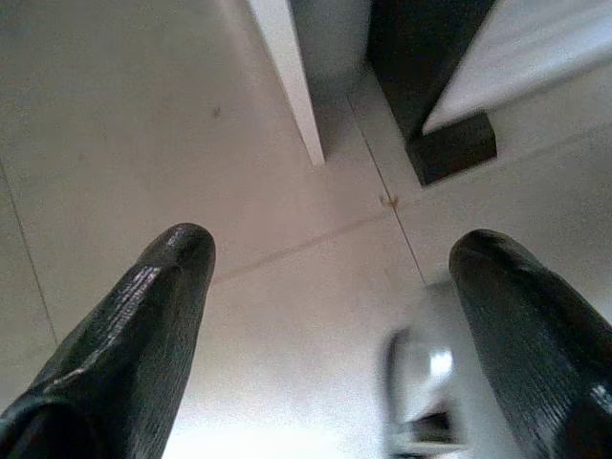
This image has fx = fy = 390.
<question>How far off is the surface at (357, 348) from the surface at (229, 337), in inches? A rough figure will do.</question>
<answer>7</answer>
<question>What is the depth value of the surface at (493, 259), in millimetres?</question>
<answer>84</answer>
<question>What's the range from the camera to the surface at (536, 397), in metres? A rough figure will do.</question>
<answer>0.07</answer>
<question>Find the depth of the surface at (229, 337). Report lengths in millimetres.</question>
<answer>585</answer>
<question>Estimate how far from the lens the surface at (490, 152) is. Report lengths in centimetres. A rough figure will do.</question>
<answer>56</answer>
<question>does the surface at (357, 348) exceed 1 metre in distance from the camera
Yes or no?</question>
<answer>no</answer>
